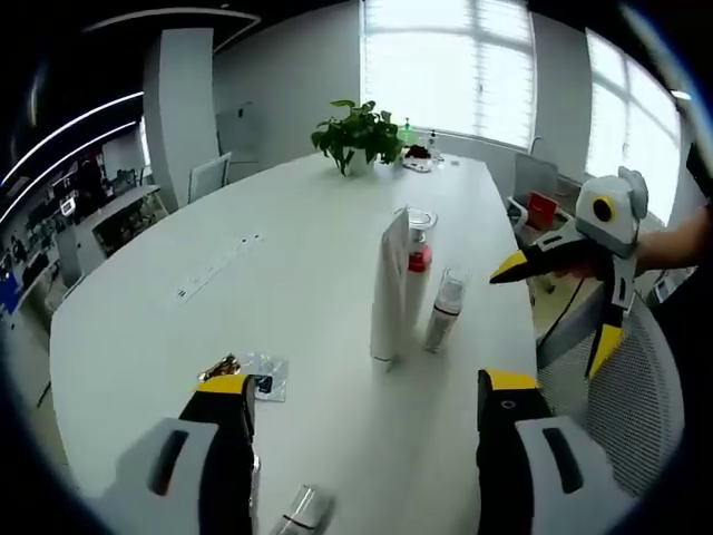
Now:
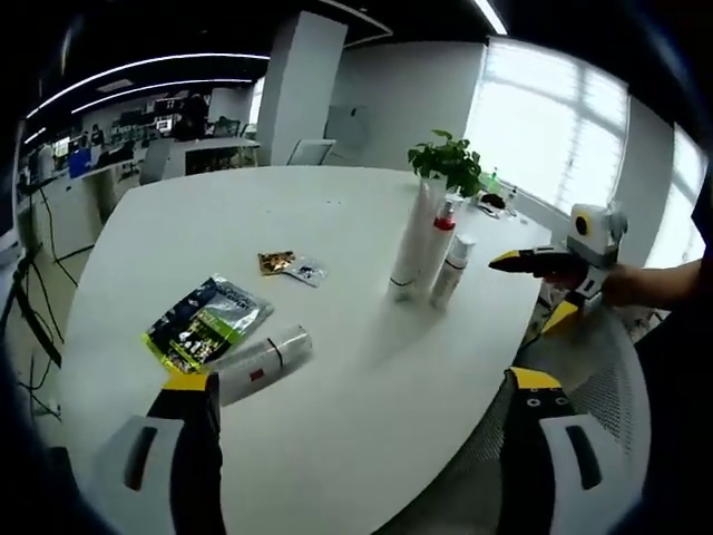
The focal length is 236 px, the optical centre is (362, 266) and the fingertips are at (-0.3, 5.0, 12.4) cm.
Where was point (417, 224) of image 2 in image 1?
[388, 283]
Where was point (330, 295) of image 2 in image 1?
[307, 407]
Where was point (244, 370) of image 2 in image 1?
out of view
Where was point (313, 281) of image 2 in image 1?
[276, 395]
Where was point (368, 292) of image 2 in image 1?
[348, 377]
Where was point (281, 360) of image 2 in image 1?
[307, 527]
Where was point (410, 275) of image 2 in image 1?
[395, 344]
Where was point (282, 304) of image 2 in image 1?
[262, 450]
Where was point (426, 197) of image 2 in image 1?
[390, 246]
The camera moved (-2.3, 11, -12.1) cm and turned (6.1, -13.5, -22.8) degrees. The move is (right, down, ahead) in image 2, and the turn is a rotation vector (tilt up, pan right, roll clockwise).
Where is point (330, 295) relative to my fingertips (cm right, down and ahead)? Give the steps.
In image 1: (307, 407)
Lens distortion: too large to triangulate
Depth by eye ≈ 34.3 cm
Right of the camera = (x - centre x) · depth / focal length = (330 - 362) · 34.3 / 236 = -4.7 cm
Down from the camera = (y - centre y) · depth / focal length = (295 - 266) · 34.3 / 236 = 4.2 cm
Offset = (right, down, depth) - fingertips = (-4.7, 4.2, 34.3) - (-0.3, 5.0, 12.4) = (-4.4, -0.8, 21.9) cm
Would the fingertips close on that exact spot? no
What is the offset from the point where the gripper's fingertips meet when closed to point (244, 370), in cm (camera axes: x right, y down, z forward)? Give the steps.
In image 1: out of view, so can't triangulate
Depth by eye ≈ 18.8 cm
Right of the camera ≈ -11.2 cm
Down from the camera ≈ 9.8 cm
Offset = (right, down, depth) - fingertips = (-11.2, 9.8, 18.8) - (-0.3, 5.0, 12.4) = (-10.9, 4.8, 6.4) cm
Would the fingertips close on that exact spot? no
